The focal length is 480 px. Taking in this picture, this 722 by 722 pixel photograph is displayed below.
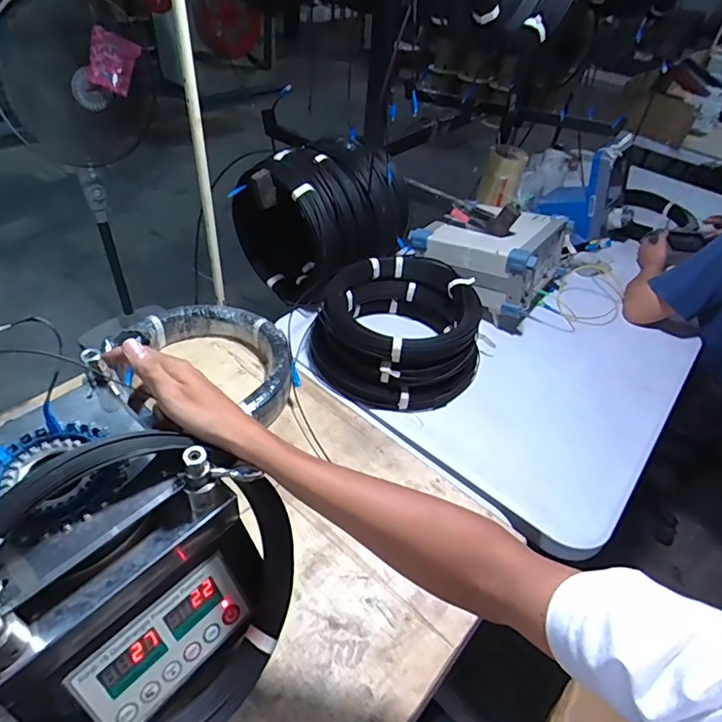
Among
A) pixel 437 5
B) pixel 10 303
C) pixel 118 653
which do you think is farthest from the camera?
pixel 10 303

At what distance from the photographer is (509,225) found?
1.06 metres

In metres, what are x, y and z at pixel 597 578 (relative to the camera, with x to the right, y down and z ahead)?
(0.170, 0.156, 0.347)

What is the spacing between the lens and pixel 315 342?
3.100 feet

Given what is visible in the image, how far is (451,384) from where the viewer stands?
0.89 m

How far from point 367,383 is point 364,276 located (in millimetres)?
268

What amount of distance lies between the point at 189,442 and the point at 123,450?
0.05 m

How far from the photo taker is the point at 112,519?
15.64 inches

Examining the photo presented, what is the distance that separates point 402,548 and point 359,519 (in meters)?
0.04

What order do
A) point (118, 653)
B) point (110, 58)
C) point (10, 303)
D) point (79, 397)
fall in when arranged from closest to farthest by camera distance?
point (118, 653) < point (79, 397) < point (110, 58) < point (10, 303)

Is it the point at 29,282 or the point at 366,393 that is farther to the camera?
the point at 29,282

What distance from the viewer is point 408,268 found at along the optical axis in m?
1.02

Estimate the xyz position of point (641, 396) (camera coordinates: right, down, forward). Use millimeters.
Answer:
(557, 71, 956)

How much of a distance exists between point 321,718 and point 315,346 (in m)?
0.59

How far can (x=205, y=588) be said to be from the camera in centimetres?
47.2

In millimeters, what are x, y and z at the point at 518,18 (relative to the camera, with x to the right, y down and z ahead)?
(295, -640, 902)

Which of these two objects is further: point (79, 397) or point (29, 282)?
point (29, 282)

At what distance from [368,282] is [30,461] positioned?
73.1 centimetres

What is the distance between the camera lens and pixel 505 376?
1.01m

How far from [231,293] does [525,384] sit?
1.31 metres

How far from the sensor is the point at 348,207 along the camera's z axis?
1.00 m

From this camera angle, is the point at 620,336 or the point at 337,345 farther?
the point at 620,336

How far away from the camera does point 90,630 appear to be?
439 mm
